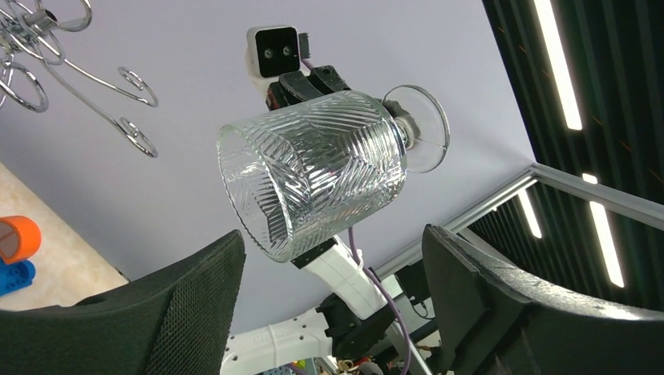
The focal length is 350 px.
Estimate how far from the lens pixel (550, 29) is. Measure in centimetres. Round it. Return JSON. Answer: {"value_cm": 203}
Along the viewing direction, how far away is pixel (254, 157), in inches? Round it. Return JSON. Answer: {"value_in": 6}
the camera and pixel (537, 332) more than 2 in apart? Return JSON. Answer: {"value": true}
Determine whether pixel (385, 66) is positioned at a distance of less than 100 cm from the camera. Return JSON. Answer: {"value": true}
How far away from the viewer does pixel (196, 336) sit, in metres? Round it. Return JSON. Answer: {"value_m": 0.09}
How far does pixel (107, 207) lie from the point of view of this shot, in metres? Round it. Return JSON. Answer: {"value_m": 0.72}
